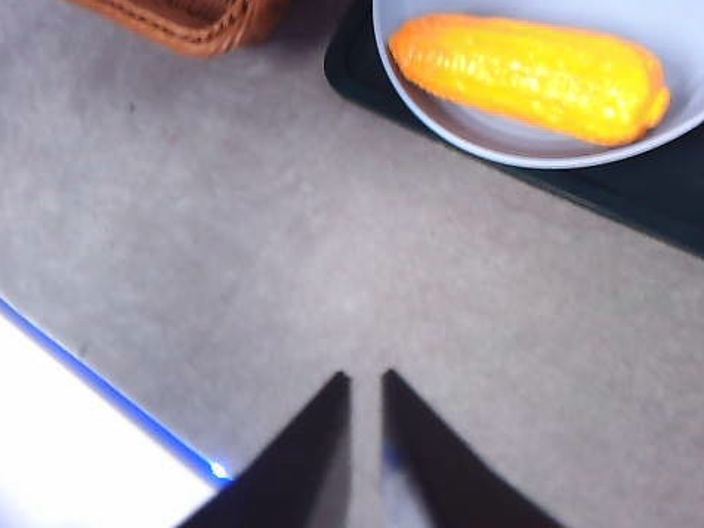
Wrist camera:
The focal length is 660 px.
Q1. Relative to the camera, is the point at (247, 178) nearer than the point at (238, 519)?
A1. No.

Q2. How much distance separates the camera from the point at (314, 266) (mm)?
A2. 370

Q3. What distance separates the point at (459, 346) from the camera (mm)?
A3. 332

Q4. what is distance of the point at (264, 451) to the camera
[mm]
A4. 90

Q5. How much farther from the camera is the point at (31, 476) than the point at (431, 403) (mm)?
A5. 82

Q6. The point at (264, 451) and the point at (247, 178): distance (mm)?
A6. 320

